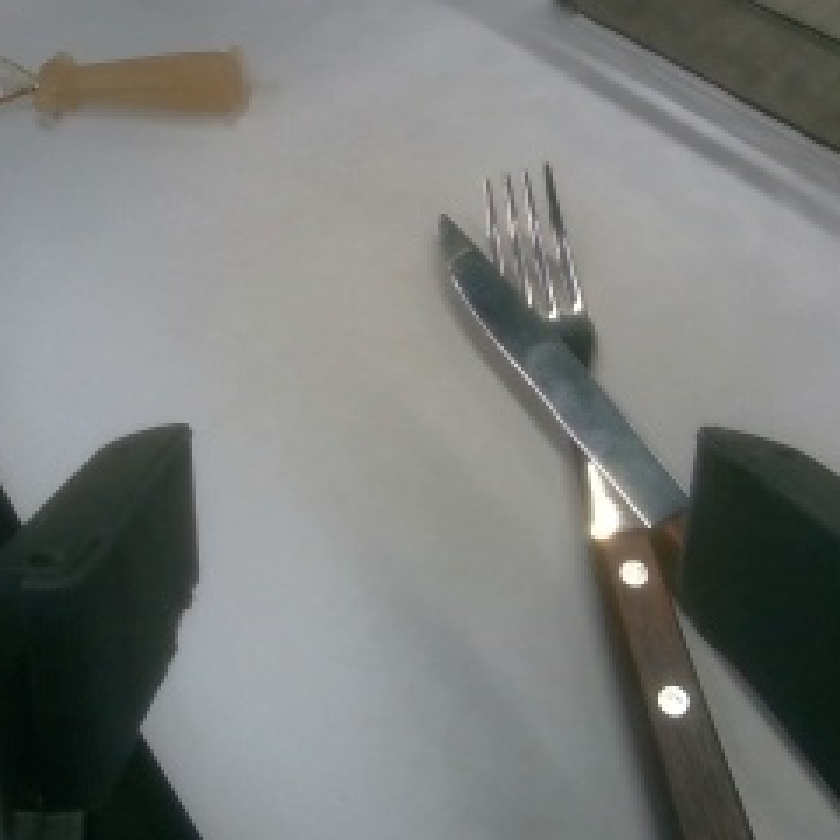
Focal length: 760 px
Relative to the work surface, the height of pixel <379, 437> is 0.0 centimetres.
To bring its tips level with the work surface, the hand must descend 7.5 centimetres.
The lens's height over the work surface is 17.7 centimetres.
